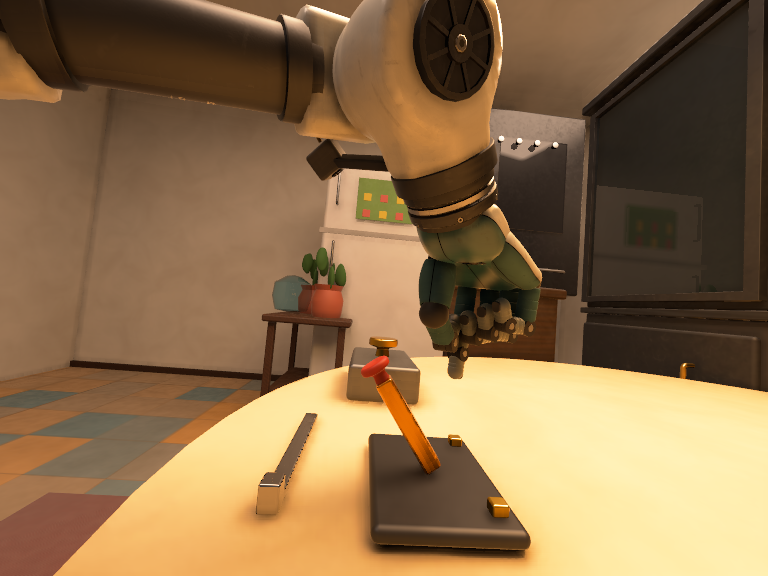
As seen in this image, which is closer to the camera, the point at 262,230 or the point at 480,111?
the point at 480,111

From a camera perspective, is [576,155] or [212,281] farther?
[212,281]

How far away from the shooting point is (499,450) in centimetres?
35.9

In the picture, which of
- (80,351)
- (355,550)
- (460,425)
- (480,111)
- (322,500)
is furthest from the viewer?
(80,351)

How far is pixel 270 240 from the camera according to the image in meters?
3.29

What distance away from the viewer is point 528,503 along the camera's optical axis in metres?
0.26

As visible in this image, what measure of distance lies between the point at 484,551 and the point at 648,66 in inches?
80.73

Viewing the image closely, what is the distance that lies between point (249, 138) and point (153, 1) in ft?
12.43

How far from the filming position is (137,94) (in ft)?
10.77

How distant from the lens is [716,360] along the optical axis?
40.12 inches

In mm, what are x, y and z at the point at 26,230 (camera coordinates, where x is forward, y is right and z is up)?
(2587, -3055, 491)

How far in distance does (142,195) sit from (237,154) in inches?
42.80

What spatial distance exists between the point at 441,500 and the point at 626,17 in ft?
10.41

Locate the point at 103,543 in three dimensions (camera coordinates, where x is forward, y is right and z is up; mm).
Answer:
(186, -172, -157)

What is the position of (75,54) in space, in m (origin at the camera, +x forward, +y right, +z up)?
(0.136, -0.139, 0.105)

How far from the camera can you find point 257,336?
127.23 inches

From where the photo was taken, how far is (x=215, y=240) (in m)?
3.25

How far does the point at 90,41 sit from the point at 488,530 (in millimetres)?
347

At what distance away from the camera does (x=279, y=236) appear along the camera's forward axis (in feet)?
10.82

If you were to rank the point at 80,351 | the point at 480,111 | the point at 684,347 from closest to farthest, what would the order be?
the point at 480,111
the point at 684,347
the point at 80,351

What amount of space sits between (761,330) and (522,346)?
2.207ft

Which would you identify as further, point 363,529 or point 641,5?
point 641,5

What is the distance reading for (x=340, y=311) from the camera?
2.26 m
